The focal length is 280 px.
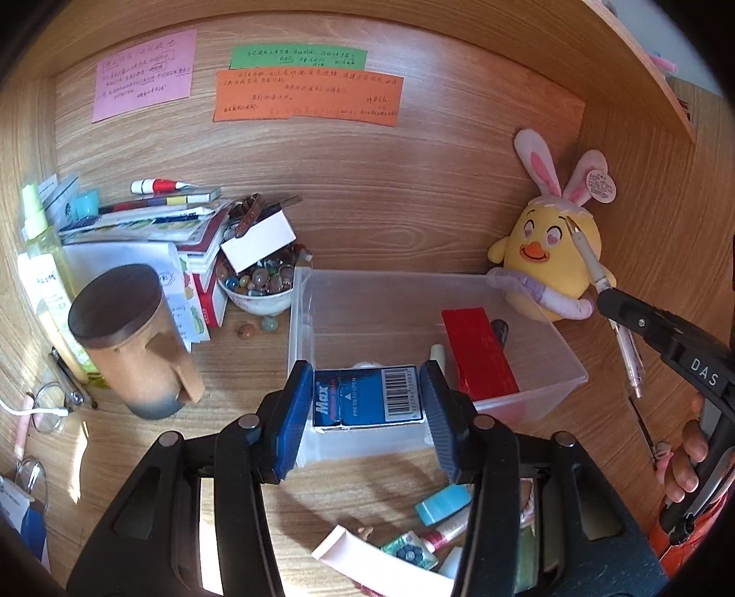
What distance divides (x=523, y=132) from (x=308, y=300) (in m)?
0.362

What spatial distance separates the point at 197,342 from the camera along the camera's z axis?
0.268m

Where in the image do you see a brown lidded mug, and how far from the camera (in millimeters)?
[133,340], 139 millimeters

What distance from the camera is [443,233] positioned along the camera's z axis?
398mm

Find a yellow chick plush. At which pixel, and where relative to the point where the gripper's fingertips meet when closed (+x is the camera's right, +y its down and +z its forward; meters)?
(551, 247), offset (0.238, -0.099, 0.174)

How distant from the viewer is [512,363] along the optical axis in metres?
0.300

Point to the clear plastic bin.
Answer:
[542,354]

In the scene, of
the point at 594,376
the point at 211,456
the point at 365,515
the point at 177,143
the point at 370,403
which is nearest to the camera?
the point at 211,456

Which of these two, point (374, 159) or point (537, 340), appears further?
point (374, 159)

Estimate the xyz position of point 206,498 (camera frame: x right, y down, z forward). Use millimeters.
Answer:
(-124, 155, 149)

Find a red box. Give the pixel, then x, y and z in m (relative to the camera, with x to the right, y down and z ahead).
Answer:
[478, 354], at (0.110, 0.056, 0.261)

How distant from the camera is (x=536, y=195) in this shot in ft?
1.251

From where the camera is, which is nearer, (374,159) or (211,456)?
(211,456)

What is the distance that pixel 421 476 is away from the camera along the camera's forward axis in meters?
0.194

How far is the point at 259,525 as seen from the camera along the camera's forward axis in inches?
1.56

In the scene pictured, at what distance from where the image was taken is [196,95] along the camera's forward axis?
206 mm

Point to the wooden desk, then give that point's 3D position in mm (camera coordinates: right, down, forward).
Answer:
(257, 358), at (-112, 63, 269)

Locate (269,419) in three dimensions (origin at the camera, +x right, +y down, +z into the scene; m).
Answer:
(-0.029, 0.036, 0.075)

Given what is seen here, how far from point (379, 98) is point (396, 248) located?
206mm

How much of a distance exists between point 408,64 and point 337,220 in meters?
0.217

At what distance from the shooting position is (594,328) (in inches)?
13.47

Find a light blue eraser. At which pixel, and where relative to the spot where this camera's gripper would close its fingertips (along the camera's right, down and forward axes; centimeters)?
(441, 503), offset (5.0, 10.5, 1.9)

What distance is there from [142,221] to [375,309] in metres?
0.256
